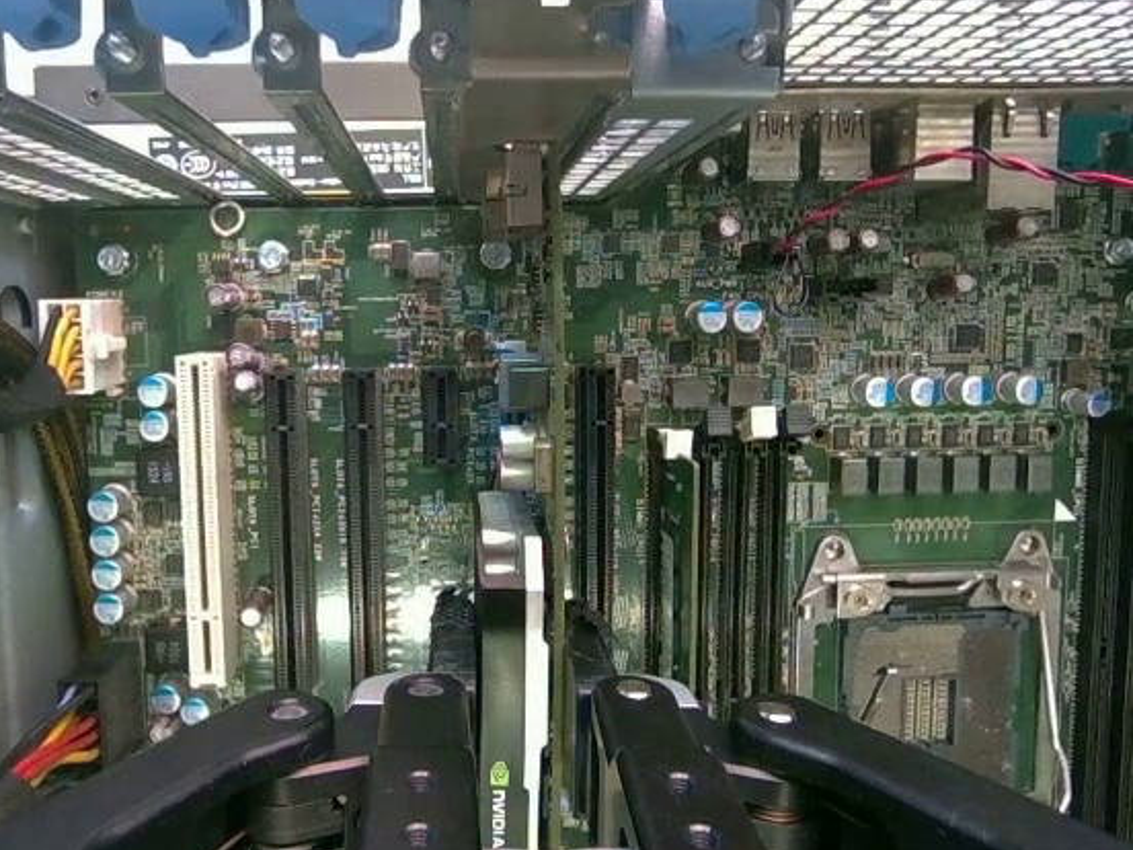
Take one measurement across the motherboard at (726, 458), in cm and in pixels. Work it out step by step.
Actual size ≈ 27.3 cm
Endpoints: (91, 412), (1083, 485)
Size in the image = √((1083 − 91)² + (485 − 412)²) = 995 px
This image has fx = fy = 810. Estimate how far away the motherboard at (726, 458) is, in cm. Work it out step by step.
Distance = focal length × actual size ÷ size in the image = 810 × 27.3 ÷ 995 = 22.2 cm
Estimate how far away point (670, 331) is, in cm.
21.7
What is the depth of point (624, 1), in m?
0.101
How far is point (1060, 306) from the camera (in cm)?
22.0
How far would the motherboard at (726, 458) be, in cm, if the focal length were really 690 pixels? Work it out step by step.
Distance = focal length × actual size ÷ size in the image = 690 × 27.3 ÷ 995 = 18.9 cm
